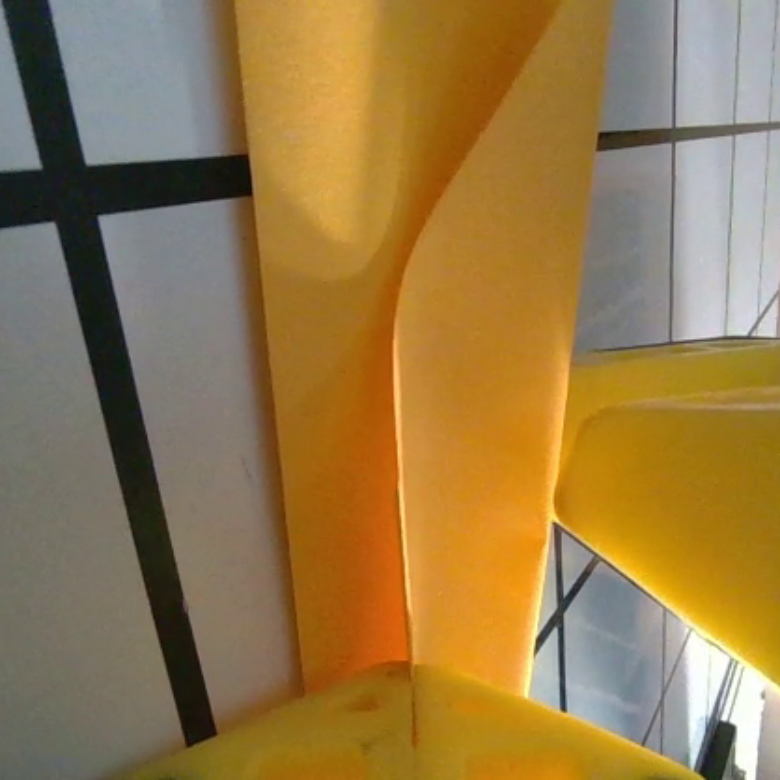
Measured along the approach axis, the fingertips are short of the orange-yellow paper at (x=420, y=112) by 2.7 cm.
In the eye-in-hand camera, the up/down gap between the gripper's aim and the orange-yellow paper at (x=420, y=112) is 6.8 cm up.
